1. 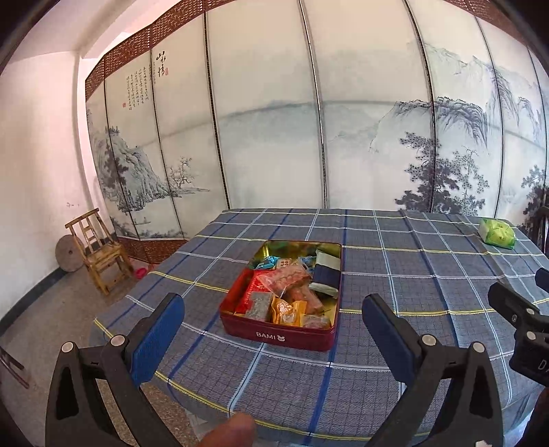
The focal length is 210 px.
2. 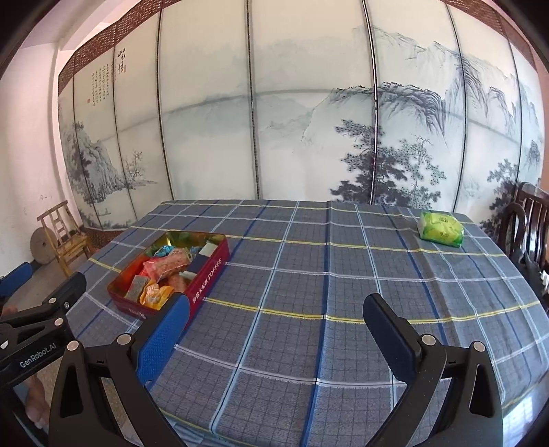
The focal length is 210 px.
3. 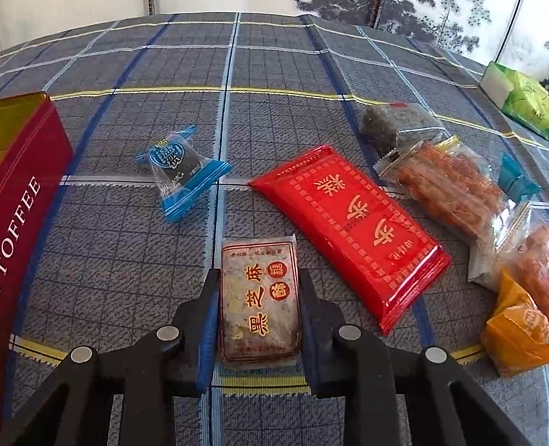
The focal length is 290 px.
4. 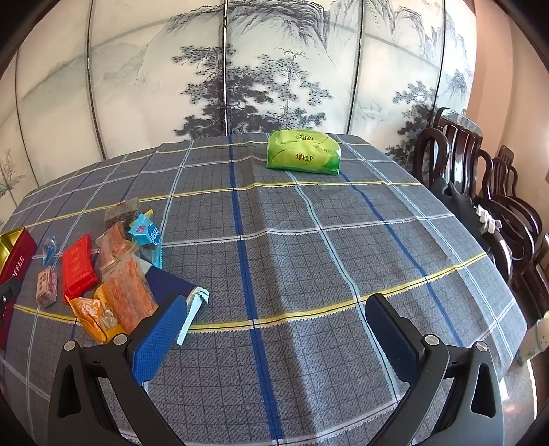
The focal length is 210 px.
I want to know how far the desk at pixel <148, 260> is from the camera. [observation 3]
About 13 centimetres

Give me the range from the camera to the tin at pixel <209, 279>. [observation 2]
About 38 centimetres

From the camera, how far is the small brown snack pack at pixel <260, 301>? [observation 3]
About 10 centimetres

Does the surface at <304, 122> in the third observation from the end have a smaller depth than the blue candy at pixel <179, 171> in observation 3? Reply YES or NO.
NO

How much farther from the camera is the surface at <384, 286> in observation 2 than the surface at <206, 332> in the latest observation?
19 centimetres

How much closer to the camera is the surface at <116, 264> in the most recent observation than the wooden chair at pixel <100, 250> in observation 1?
130 centimetres

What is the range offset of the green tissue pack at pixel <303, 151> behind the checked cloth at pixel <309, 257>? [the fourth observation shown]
About 12 centimetres

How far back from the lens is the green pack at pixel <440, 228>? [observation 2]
About 44 centimetres

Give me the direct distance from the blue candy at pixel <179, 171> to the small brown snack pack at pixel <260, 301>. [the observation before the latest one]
About 8 centimetres

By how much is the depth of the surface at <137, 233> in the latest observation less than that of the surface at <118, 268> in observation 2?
25 centimetres

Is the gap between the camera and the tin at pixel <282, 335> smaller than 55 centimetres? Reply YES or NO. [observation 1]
YES

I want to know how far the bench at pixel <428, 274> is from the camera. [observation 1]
About 36 centimetres

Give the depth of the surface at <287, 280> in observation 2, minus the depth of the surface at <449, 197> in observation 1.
-30 centimetres

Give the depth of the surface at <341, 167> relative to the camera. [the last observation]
About 41 centimetres

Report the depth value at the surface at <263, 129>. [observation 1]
About 86 centimetres

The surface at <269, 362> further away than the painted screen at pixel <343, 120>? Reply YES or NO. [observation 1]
NO

